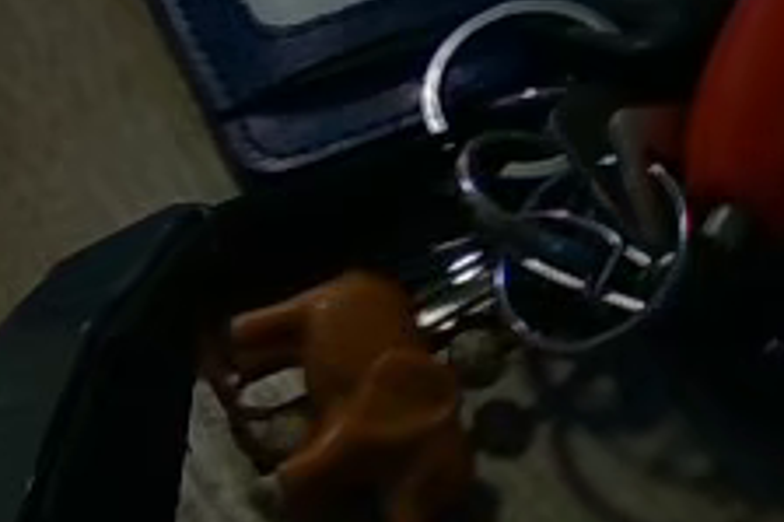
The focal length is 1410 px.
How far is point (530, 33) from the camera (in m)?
0.175
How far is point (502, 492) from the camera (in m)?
0.152
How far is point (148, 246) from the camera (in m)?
0.097
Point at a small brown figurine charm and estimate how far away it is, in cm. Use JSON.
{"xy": [383, 397], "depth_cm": 14.6}
